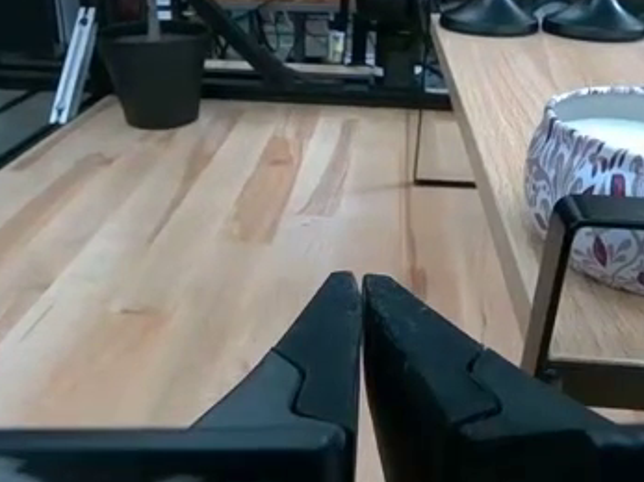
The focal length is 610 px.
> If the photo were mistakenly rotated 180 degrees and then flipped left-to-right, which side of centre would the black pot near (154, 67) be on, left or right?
left
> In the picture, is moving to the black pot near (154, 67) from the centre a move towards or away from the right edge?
away from
